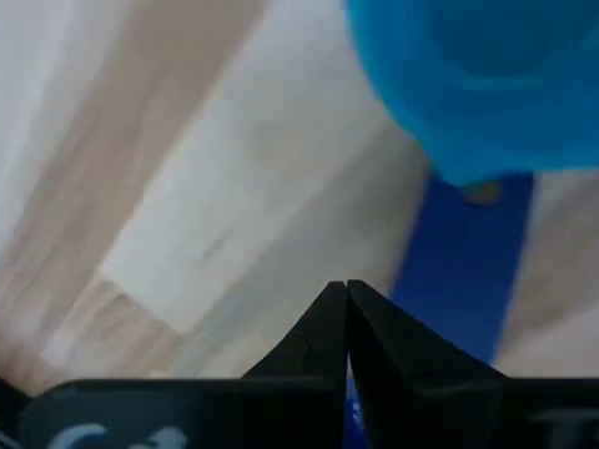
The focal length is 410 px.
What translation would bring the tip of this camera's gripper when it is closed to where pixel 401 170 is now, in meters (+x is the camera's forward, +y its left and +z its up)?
(0.010, -0.018, 0.036)

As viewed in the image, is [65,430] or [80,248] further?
[80,248]

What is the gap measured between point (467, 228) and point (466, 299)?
20 millimetres

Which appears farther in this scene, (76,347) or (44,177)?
(76,347)

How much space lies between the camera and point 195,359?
0.173 metres

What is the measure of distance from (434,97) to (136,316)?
0.145 meters

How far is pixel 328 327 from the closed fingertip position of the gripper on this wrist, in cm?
3.4

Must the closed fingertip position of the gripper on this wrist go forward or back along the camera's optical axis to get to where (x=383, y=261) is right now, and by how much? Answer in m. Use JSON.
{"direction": "forward", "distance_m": 0.024}

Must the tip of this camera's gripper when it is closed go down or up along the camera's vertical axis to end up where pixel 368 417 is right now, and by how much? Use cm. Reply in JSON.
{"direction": "down", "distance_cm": 1.9}

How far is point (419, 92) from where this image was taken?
0.080 metres

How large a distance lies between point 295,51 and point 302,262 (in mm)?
67

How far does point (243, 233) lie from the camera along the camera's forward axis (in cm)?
14.0

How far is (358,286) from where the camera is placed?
0.101 metres

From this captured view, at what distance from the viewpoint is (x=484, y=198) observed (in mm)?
108

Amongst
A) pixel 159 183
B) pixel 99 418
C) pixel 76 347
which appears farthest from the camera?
pixel 76 347

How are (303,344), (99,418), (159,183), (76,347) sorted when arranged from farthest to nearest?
1. (76,347)
2. (159,183)
3. (303,344)
4. (99,418)

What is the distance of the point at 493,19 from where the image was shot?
9.5 cm

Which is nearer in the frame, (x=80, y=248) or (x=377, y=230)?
(x=377, y=230)

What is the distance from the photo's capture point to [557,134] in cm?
7.3

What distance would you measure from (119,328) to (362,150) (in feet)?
0.427

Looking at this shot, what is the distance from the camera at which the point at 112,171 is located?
0.140 m

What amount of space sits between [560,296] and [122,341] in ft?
0.562

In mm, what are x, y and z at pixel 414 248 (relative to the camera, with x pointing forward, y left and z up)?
(116, -33, -7)

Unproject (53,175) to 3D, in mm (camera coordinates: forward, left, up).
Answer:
(146, 89, 18)

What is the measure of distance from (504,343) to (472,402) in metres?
0.113

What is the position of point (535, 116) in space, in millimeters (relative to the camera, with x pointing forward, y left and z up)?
(74, -44, 20)

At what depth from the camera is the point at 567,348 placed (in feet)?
0.438
